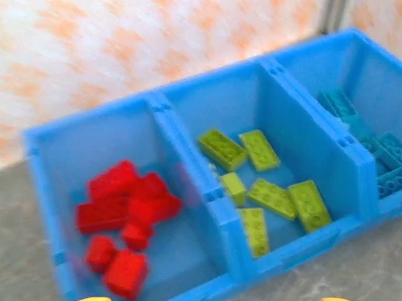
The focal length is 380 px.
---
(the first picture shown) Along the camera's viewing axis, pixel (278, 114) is 48.5 centimetres out.
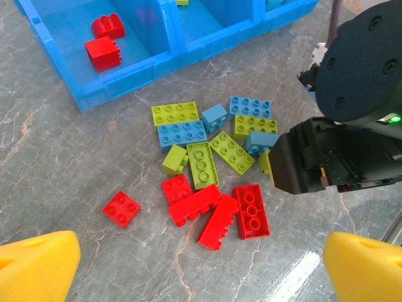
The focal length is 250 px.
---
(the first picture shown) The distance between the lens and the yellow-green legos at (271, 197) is 46.1 centimetres.
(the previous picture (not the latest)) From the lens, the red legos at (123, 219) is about 43.6 centimetres away.
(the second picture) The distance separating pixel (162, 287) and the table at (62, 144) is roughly 22.0 centimetres.
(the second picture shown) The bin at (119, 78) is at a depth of 31.7 centimetres.
